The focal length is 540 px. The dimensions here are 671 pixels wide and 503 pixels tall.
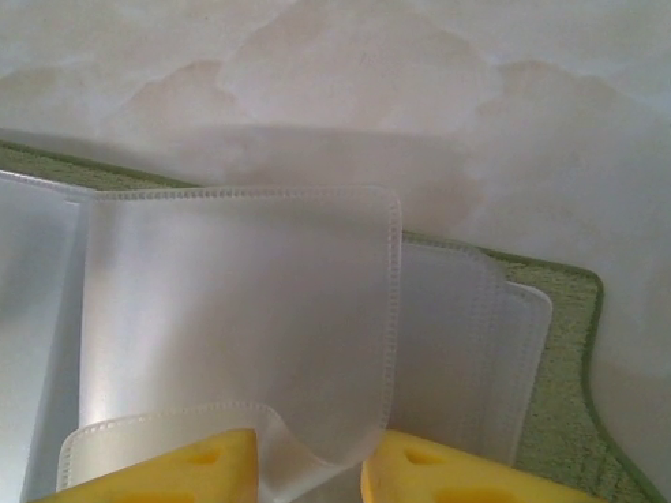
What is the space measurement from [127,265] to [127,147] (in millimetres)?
24

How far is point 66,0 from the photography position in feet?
0.36

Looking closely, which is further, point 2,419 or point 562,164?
point 2,419

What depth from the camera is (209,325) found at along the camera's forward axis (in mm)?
97

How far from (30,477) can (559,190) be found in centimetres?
12.0

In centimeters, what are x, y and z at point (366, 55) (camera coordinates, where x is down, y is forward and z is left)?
(-3.5, 9.7, -0.5)

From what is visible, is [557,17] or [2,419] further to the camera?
[2,419]

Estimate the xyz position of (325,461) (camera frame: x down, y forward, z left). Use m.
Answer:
(0.037, 0.095, 0.002)

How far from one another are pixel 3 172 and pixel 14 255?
0.060ft

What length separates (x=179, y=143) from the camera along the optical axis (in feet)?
0.34

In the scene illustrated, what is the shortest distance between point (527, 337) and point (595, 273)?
1.5 cm

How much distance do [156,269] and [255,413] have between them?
32mm

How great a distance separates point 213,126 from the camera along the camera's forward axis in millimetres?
103

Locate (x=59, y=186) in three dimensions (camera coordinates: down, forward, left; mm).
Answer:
(-14, 110, 58)

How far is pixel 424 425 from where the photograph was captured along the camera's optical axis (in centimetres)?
9.5

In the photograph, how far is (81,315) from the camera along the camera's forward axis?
0.351 feet

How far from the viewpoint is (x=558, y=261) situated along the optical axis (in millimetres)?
91

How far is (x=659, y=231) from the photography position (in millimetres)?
88

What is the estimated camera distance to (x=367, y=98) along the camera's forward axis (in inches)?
3.80
